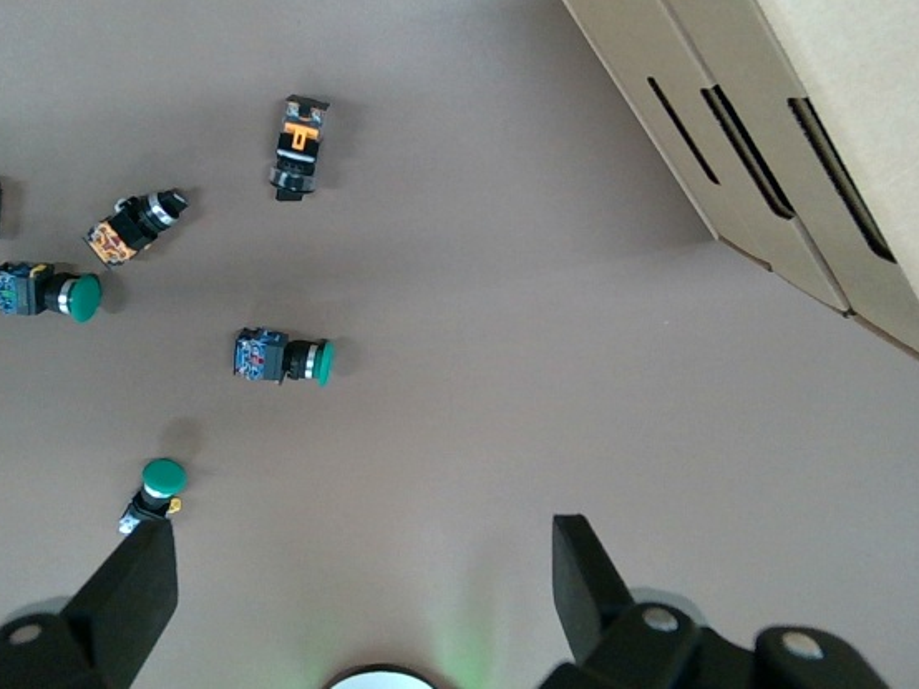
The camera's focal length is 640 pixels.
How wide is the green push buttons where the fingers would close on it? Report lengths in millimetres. ~40 mm.
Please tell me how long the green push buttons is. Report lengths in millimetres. ~81 mm.
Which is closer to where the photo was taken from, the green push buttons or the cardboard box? The cardboard box.
